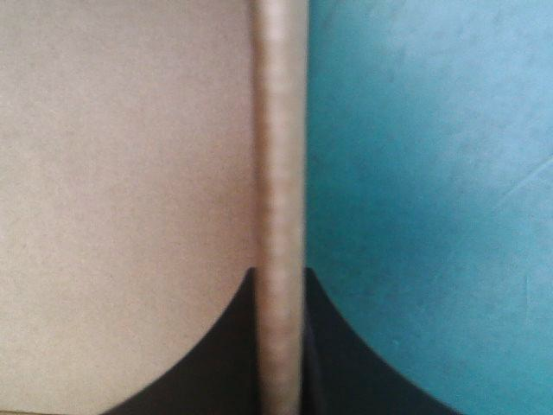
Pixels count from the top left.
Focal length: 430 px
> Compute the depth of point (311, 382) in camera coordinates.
7.0 cm.
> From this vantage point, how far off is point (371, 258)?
15.5 cm.
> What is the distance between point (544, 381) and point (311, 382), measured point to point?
12.3 cm.
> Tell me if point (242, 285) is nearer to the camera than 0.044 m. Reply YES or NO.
NO.
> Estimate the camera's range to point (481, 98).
13.4 cm.
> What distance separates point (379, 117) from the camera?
14.2 cm.
